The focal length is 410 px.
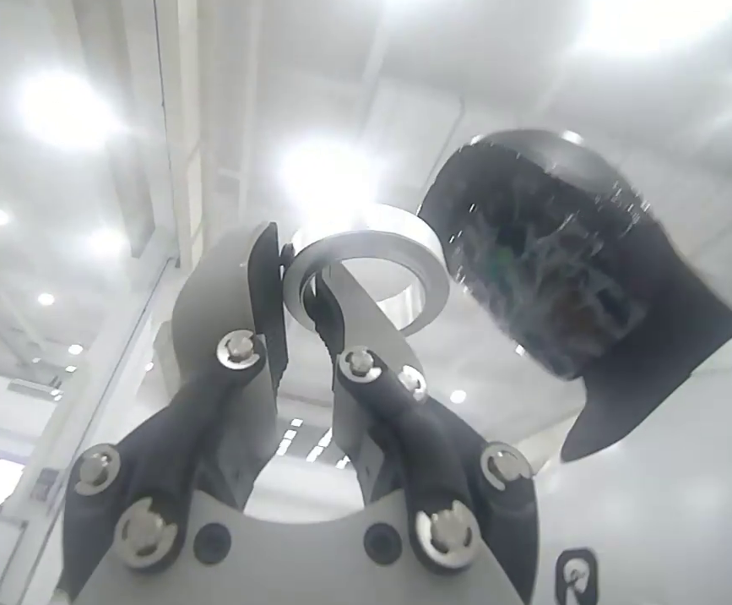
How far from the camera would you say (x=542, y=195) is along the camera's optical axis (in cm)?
33.4

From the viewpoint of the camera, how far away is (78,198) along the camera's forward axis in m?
4.889

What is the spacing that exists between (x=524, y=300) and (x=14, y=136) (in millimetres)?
5961

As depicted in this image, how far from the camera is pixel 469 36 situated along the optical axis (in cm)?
387.4

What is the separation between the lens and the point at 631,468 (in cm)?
24.6

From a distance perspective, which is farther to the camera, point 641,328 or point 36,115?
point 36,115

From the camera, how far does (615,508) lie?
233 mm

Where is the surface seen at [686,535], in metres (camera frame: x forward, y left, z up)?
(0.197, -0.143, -0.104)

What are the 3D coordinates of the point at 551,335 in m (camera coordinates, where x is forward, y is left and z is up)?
(0.347, -0.147, -0.025)

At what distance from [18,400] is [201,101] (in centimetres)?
547.7

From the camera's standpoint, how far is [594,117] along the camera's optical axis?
14.130ft

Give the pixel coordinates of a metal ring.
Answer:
(435, 288)

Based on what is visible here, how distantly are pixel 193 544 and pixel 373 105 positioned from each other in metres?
5.216

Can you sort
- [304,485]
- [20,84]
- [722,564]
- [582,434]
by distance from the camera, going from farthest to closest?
[304,485], [20,84], [582,434], [722,564]

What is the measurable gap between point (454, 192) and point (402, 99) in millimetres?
4776

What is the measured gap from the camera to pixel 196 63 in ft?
14.180

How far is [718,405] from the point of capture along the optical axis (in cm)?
23.8

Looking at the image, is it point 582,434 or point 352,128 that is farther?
point 352,128
